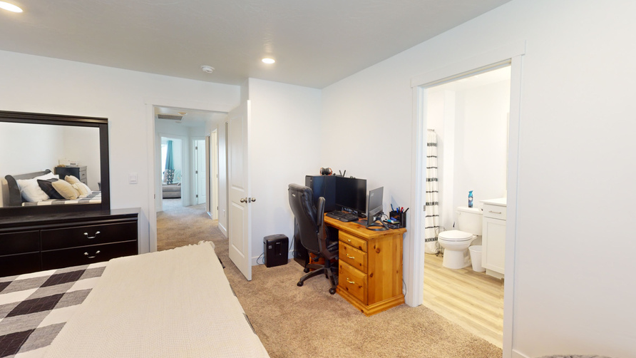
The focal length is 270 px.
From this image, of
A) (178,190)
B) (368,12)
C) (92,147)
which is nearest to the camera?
(368,12)

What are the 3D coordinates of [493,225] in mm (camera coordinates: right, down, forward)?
(2008, 527, 2976)

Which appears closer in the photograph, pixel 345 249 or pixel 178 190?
pixel 345 249

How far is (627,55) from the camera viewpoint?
50.1 inches

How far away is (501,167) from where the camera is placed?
11.4 ft

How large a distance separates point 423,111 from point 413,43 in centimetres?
62

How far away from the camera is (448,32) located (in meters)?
2.11

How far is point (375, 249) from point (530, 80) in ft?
5.61

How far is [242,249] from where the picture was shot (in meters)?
3.35

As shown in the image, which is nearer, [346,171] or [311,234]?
[311,234]

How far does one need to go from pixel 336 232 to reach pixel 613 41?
2.71 m

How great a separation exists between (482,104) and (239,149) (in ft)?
11.2

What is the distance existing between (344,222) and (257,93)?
202 centimetres

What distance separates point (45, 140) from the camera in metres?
2.95

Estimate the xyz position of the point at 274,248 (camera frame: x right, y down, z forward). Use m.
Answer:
(-0.57, 0.91, 3.59)

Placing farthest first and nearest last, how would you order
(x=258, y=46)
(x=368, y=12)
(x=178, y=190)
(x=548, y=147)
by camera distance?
(x=178, y=190), (x=258, y=46), (x=368, y=12), (x=548, y=147)

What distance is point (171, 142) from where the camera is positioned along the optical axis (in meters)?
9.88

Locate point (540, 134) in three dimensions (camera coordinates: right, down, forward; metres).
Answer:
(1.39, -0.28, 1.60)

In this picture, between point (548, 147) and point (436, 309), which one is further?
point (436, 309)

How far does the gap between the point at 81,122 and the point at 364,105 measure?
3.16 m

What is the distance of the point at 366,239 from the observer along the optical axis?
242cm

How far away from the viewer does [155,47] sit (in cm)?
254

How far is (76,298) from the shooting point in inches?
57.8
